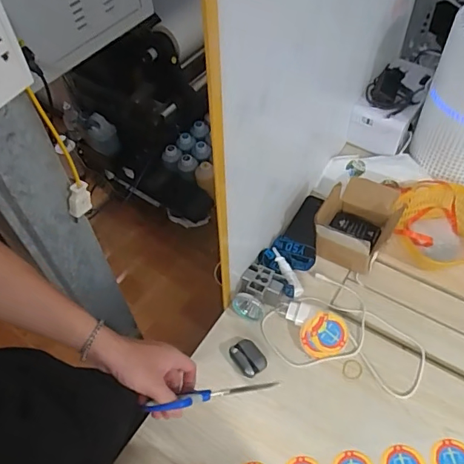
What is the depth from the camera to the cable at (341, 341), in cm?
76.9
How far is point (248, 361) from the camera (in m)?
0.756
